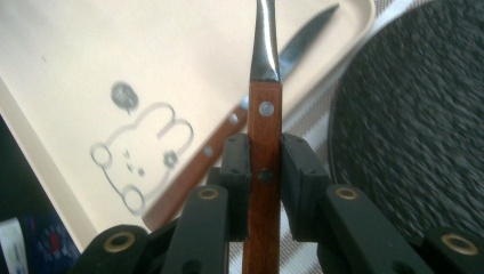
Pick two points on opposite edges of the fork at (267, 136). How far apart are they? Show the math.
Actual span: about 1.2 cm
Edge pixels: (248, 136), (280, 137)
Apparent span = sqrt((280 - 248)^2 + (137 - 136)^2) = 32 px
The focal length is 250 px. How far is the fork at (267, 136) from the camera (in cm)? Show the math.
Distance = focal length * actual span / apparent span = 250 * 1.2 / 32 = 9.4 cm
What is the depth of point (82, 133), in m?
0.200
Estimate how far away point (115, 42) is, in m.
0.224
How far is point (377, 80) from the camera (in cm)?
14.9
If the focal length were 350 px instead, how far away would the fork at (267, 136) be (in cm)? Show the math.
Distance = focal length * actual span / apparent span = 350 * 1.2 / 32 = 13.1 cm
